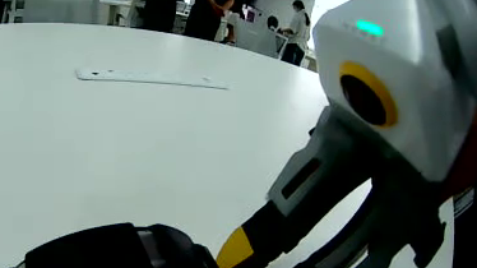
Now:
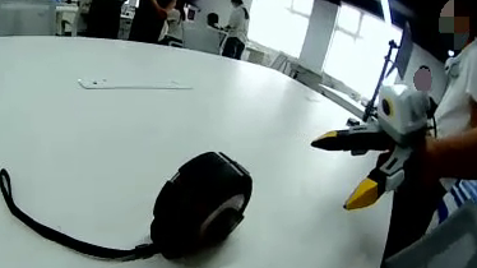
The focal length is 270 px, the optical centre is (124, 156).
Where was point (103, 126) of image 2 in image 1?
[66, 131]
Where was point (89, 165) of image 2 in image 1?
[7, 188]
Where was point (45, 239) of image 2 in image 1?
out of view
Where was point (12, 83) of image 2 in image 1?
out of view
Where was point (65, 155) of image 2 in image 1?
out of view
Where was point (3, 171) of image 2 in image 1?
out of view
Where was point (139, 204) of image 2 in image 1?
hidden
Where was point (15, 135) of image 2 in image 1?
out of view
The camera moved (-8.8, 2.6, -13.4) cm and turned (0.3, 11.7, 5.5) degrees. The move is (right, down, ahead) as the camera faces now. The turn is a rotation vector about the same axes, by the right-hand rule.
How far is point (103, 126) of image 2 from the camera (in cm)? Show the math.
Same point in image 1: (66, 131)
Lens distortion: small
Without the rotation = (66, 131) rotated by (-0.3, -11.7, -5.5) degrees = (3, 140)
Disparity in x = 3 - 103 = -100 px
Pixels from centre = 3 - 124 = -121 px
Depth = (focal length * move right - pixels from centre * move ahead) / disparity = (270 * (-8.8) - (-121) * (-13.4)) / (-100) = (-2376 - 1621.4) / (-100) = -3997.4 / (-100) = 40.0 cm
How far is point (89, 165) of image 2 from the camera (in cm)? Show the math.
Same point in image 1: (7, 188)
Lens distortion: too large to triangulate
Depth ~ 30.9 cm
